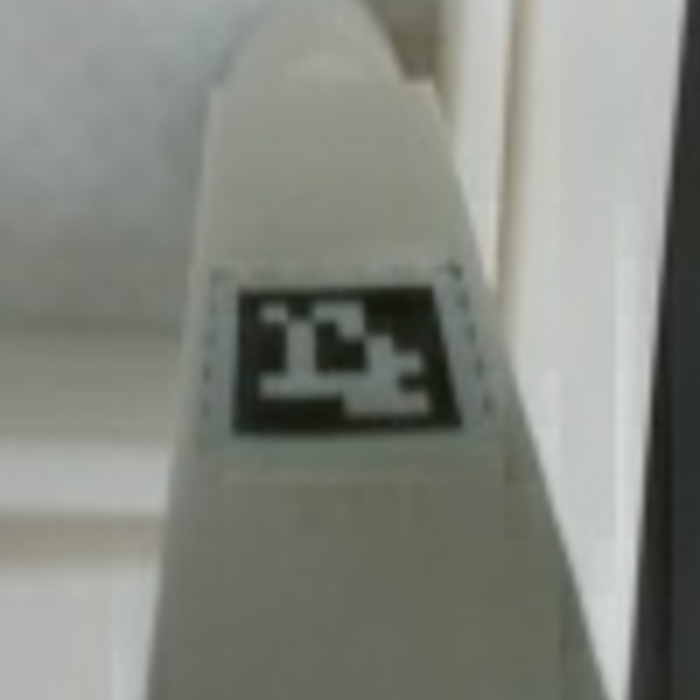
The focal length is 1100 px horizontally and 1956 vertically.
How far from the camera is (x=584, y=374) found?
6.84 inches

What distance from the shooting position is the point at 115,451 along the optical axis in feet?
0.583

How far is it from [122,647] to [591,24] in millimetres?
91

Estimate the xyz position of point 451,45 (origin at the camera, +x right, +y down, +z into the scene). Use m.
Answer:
(0.016, -0.027, 0.174)

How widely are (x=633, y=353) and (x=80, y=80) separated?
0.308 feet

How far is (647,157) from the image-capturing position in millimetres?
166

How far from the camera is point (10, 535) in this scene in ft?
0.579

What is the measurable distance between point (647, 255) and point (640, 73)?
0.016 metres

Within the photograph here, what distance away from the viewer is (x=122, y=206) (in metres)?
0.191

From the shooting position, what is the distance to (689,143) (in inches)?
7.75

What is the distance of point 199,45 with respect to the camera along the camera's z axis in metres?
0.186

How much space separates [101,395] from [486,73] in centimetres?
7.1

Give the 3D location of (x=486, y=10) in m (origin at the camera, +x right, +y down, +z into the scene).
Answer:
(0.020, -0.028, 0.162)

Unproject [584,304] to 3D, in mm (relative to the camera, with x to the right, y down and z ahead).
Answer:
(36, -4, 171)

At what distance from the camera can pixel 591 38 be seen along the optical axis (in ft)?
0.533

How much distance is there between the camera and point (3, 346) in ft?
0.628
